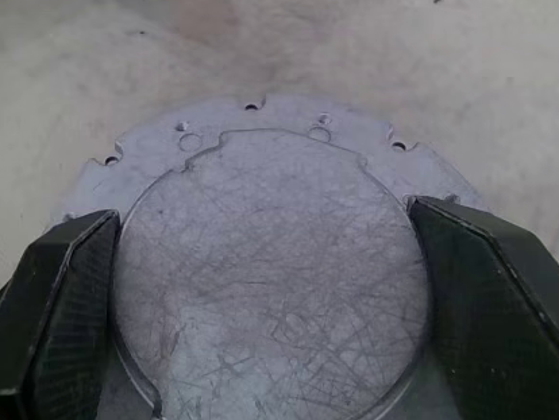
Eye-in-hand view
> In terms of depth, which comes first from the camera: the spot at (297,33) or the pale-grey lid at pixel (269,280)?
Closer: the pale-grey lid at pixel (269,280)
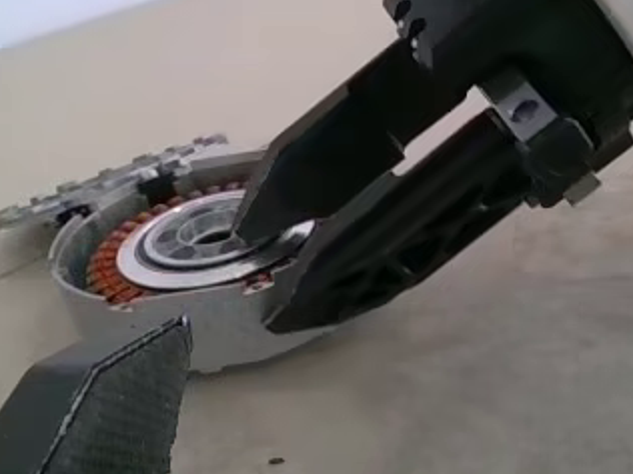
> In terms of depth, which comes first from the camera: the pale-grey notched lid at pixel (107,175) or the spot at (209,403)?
Closer: the spot at (209,403)
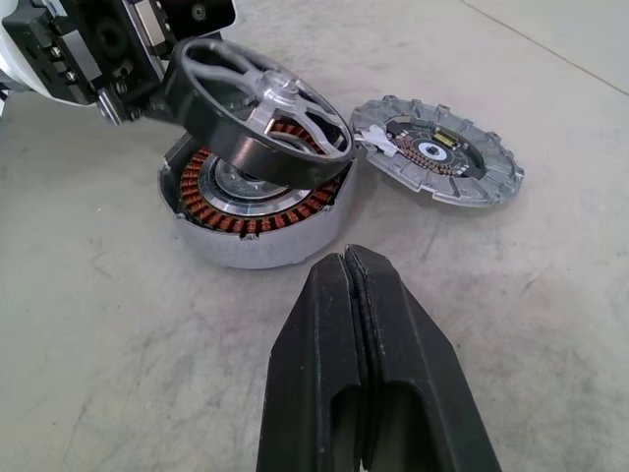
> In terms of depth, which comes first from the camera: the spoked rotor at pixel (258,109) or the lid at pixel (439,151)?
Closer: the spoked rotor
